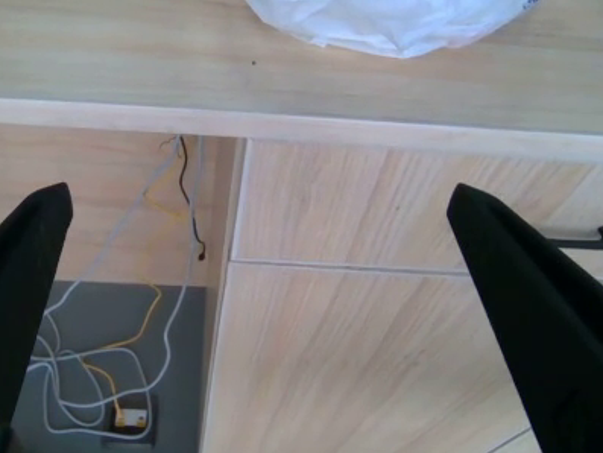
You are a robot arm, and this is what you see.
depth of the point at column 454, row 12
11.8 inches
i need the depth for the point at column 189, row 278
47.2 inches
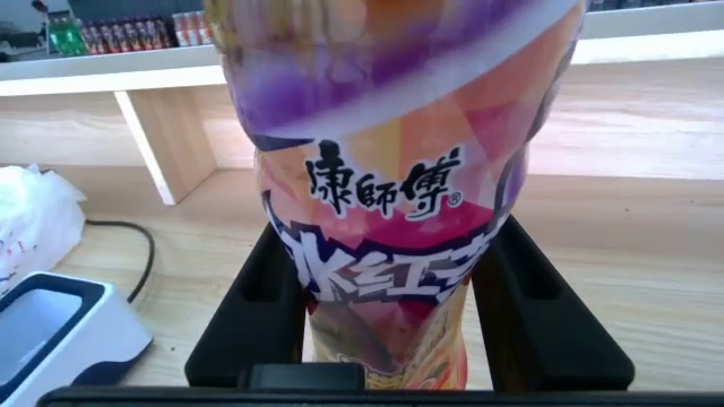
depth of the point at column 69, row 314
9.9 inches
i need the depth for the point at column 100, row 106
20.3 inches
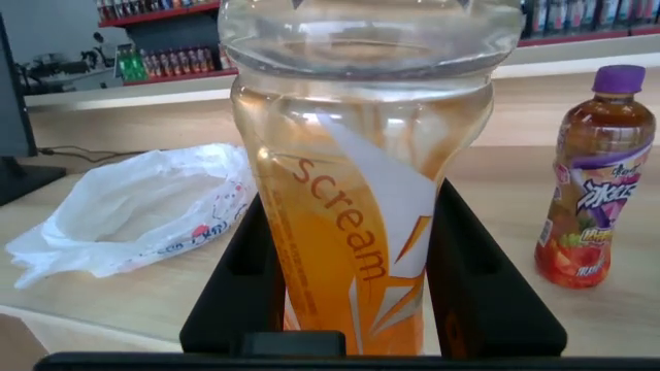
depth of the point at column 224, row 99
28.0 inches
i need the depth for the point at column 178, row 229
15.7 inches
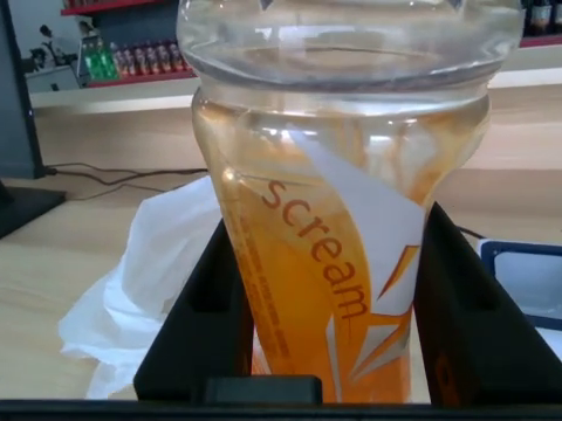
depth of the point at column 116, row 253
20.1 inches
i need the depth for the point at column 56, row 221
24.7 inches
